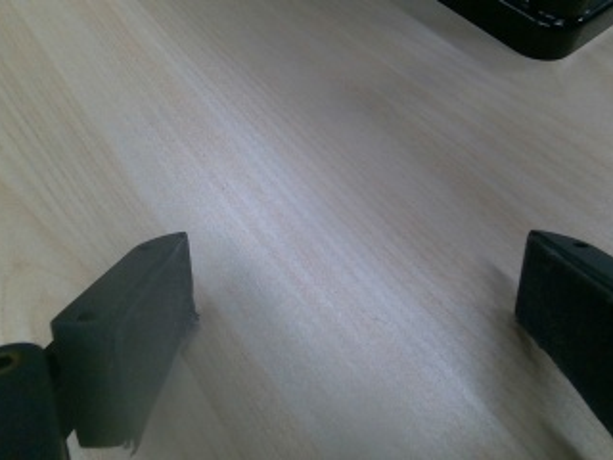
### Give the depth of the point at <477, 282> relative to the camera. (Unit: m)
The camera is separated from the point at <477, 282> by 0.105 metres.

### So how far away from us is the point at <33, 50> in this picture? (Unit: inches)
The camera is separated from the point at <33, 50> by 6.1 inches.

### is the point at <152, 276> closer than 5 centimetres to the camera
no

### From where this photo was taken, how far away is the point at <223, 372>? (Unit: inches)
The point at <223, 372> has a depth from the camera of 3.8 inches.

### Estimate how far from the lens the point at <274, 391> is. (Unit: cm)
Seen from the camera, the point at <274, 391> lies at a depth of 9.4 centimetres.

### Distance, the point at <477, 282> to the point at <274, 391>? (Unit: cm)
In the real scene, the point at <477, 282> and the point at <274, 391> are separated by 5.7 centimetres, point to point.

